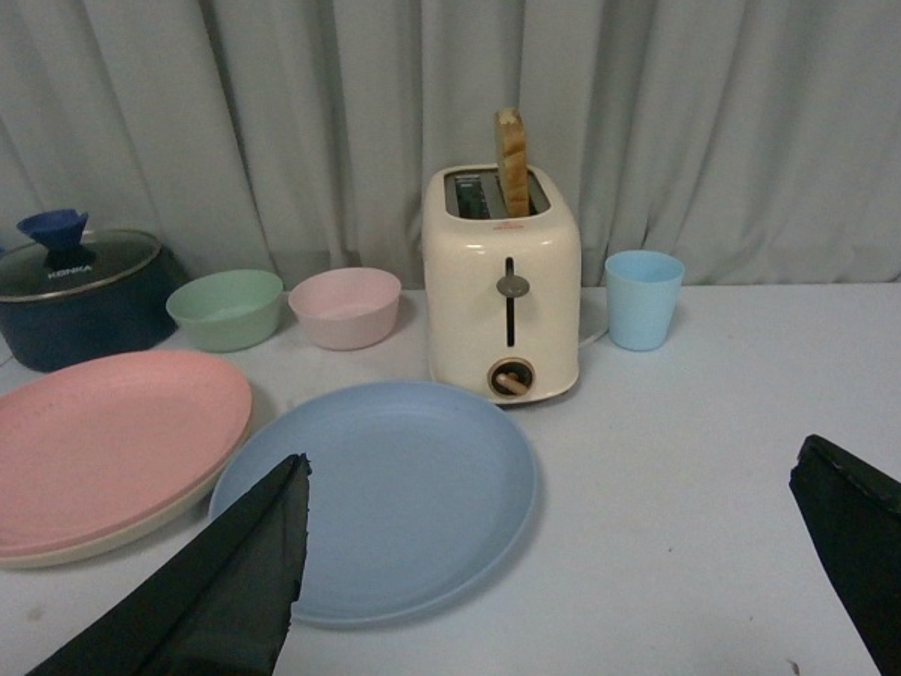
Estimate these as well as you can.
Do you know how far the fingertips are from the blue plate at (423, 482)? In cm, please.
35.9
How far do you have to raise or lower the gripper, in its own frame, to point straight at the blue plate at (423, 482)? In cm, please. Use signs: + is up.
-25.4
